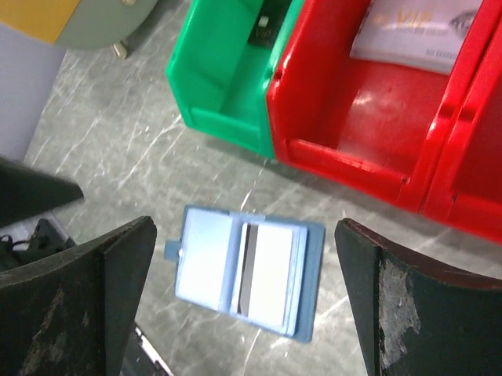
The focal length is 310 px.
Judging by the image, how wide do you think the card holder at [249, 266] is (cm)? 9.9
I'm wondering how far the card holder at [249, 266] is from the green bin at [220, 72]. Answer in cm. 20.3
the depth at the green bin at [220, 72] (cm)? 32.8
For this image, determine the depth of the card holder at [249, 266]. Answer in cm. 29.2
